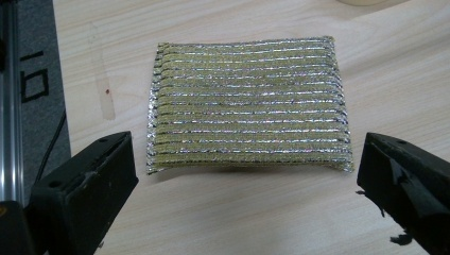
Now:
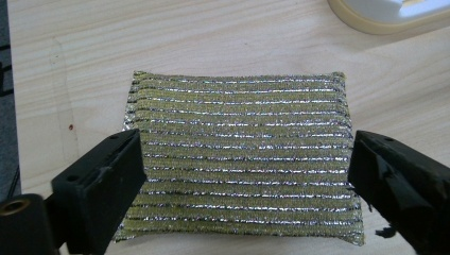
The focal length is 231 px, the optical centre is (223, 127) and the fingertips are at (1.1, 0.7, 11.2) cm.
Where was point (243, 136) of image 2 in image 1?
[250, 86]
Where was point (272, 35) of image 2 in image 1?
[271, 11]
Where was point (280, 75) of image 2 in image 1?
[279, 39]
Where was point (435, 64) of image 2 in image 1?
[413, 27]
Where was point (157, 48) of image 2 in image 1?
[176, 26]
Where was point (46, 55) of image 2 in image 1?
[85, 37]
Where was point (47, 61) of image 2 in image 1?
[86, 41]
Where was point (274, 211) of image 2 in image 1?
[277, 143]
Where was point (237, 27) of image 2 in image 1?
[241, 4]
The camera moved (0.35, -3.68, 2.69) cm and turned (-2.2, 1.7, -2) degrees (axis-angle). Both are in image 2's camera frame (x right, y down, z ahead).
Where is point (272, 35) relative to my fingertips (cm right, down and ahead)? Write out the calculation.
Same point in image 1: (271, 11)
Lens distortion: small
Corrected for the turn = (271, 11) rotated by (2.2, -1.7, 2) degrees = (269, 2)
Shift in y = 2 − 35 = -33 px
Pixels from centre = 2 − 127 = -125 px
Depth = (focal length × move down − pixels from centre × move ahead) / shift = (231 × (-3.68) − (-125) × 2.69) / (-33) = (-850.08 − (-336.25)) / (-33) = -513.83 / (-33) = 15.6 cm
Right of the camera = (x − centre x) × depth / focal length = (272 − 223) × 15.6 / 231 = 3.3 cm
Down from the camera = (y − centre y) × depth / focal length = (35 − 127) × 15.6 / 231 = -6.2 cm
From the fingertips = (right, down, depth) − fingertips = (3.3, -6.2, 15.6) − (1.1, 0.7, 11.2) = (2.2, -6.9, 4.4) cm
Between the fingers? no
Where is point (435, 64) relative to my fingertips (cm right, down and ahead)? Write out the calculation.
Same point in image 1: (413, 27)
Lens distortion: small
Corrected for the turn = (413, 27) rotated by (2.2, -1.7, 2) degrees = (408, 25)
Shift in y = 25 − 64 = -39 px
Pixels from centre = 25 − 127 = -102 px
Depth = (focal length × move down − pixels from centre × move ahead) / shift = (231 × (-3.68) − (-102) × 2.69) / (-39) = (-850.08 − (-274.38)) / (-39) = -575.7 / (-39) = 14.8 cm
Right of the camera = (x − centre x) × depth / focal length = (435 − 223) × 14.8 / 231 = 13.6 cm
Down from the camera = (y − centre y) × depth / focal length = (64 − 127) × 14.8 / 231 = -4.0 cm
From the fingertips = (right, down, depth) − fingertips = (13.6, -4.0, 14.8) − (1.1, 0.7, 11.2) = (12.5, -4.7, 3.6) cm
Between the fingers? no
